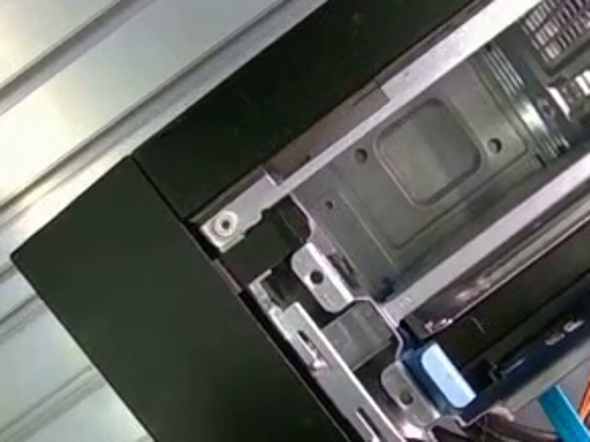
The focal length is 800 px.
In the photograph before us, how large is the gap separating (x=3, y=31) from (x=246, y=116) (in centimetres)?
23.2

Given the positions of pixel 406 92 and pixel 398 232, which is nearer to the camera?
pixel 406 92

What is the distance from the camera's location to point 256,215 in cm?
18.9

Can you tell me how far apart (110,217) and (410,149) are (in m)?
0.199

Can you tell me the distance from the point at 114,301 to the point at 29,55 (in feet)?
0.728

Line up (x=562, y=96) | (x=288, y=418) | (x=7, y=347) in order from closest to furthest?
(x=288, y=418)
(x=562, y=96)
(x=7, y=347)

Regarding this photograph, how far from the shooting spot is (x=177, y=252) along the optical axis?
183 mm

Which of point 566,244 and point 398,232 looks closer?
point 566,244

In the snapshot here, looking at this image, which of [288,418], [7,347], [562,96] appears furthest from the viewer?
[7,347]

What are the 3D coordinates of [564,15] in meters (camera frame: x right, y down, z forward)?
(0.097, -0.074, 0.292)

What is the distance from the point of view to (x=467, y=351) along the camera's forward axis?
0.653 feet

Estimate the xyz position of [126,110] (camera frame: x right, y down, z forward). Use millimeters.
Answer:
(-74, -48, 368)

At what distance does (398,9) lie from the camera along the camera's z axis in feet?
0.593

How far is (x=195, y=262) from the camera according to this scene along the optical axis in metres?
0.183

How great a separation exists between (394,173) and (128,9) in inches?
5.41

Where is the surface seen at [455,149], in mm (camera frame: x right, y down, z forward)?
(71, -31, 356)

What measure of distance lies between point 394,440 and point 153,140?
0.088 m

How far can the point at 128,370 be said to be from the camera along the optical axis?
7.24 inches

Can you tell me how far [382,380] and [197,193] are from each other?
6.4cm

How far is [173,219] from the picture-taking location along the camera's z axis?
0.601 ft

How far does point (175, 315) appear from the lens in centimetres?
18.3

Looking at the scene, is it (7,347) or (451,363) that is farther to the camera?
(7,347)

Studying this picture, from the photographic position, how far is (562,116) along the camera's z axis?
350mm
